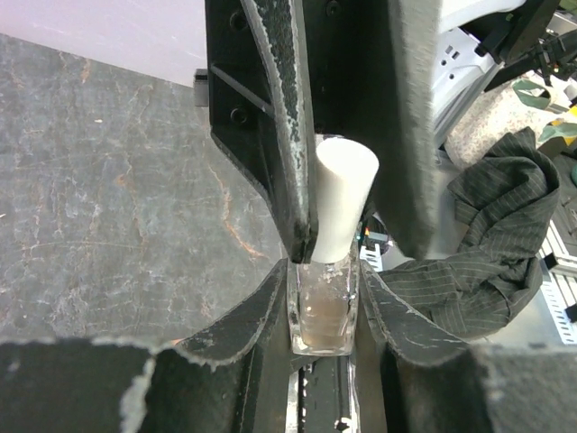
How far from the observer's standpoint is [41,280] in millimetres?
461

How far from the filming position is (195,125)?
683 millimetres

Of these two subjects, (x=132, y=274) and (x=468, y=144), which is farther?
(x=468, y=144)

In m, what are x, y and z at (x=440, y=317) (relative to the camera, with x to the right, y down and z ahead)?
(0.229, 0.153, 0.566)

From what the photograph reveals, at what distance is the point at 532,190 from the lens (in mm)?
632

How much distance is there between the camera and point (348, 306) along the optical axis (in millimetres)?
114

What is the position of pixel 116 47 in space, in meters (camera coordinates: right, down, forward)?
(-0.307, -0.305, 0.735)

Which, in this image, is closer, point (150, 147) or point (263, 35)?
point (263, 35)

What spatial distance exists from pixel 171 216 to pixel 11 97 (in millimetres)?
301

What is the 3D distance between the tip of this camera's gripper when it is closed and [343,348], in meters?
0.036

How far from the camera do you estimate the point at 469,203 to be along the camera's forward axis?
2.364ft

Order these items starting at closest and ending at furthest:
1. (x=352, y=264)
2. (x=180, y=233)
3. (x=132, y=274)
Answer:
1. (x=352, y=264)
2. (x=132, y=274)
3. (x=180, y=233)

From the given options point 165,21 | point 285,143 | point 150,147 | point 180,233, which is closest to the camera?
point 285,143

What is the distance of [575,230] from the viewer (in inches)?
88.46

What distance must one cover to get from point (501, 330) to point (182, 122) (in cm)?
63.5

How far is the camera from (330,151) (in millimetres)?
90

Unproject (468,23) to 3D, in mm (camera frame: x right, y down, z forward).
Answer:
(198, -212, 408)

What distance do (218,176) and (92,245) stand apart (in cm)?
20.7

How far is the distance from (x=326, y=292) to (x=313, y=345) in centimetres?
2.0

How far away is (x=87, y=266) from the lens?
484 millimetres

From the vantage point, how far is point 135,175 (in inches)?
23.03

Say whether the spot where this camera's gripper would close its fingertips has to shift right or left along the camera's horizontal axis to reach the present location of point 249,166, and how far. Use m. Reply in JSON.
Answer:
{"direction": "left", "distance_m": 0.025}

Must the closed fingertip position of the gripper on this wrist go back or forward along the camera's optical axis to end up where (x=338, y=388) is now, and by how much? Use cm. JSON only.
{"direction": "forward", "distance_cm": 32.2}

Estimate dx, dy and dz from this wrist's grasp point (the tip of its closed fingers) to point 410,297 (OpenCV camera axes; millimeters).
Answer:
(160, 95, 388)

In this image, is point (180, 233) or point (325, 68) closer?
point (325, 68)

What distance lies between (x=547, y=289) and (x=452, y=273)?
0.952 ft

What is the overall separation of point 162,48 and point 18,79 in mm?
228
